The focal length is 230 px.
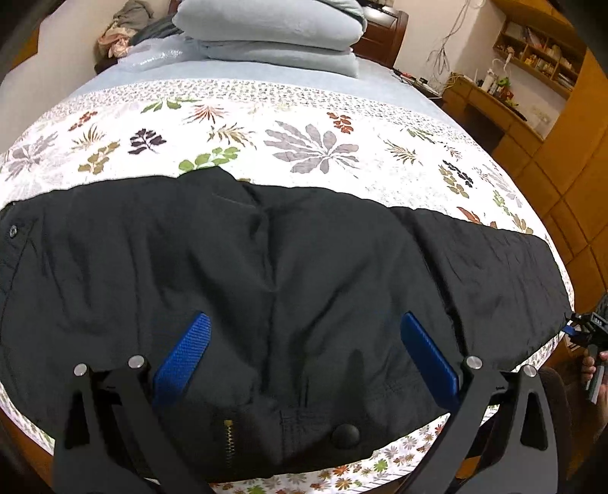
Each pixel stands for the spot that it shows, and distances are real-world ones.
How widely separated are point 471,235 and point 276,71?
2.477 ft

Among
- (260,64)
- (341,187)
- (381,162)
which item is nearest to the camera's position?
(341,187)

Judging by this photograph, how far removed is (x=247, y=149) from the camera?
0.980ft

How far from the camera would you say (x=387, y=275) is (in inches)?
6.83

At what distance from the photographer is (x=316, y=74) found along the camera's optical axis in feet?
2.194

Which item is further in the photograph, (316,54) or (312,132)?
(316,54)

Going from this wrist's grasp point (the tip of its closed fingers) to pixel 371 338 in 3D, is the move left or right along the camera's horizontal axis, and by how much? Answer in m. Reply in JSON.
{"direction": "right", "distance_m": 0.044}

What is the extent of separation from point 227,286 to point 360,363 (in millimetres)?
94

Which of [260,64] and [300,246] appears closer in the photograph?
[300,246]

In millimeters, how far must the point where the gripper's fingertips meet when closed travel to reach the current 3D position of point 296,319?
8

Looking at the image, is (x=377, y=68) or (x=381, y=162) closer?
(x=381, y=162)

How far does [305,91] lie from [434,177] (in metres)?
0.411

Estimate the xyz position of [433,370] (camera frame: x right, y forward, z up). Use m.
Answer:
(0.046, 0.068, -0.044)

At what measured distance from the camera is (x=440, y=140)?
1.687 ft

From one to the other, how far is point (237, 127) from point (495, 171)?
0.738 meters

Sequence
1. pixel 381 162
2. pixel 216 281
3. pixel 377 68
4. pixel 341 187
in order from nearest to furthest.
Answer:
1. pixel 216 281
2. pixel 341 187
3. pixel 381 162
4. pixel 377 68

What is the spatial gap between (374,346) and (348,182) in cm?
22.2

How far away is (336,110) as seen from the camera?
0.486m

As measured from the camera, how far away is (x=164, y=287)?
126 millimetres

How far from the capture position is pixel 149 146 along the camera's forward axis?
0.837ft

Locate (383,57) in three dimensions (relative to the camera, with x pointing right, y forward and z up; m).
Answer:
(0.611, 1.295, 1.520)

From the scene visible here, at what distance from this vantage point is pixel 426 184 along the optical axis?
34.3 centimetres

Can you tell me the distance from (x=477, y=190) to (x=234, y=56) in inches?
35.20

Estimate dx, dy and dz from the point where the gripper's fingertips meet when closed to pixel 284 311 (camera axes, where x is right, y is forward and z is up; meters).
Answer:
(-0.012, 0.001, -0.001)

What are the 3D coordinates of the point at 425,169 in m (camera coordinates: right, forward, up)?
(0.222, 0.375, 0.150)

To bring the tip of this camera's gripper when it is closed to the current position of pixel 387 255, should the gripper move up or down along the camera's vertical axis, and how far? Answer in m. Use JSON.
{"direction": "up", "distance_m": 0.030}

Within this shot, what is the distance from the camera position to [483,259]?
21.3 centimetres
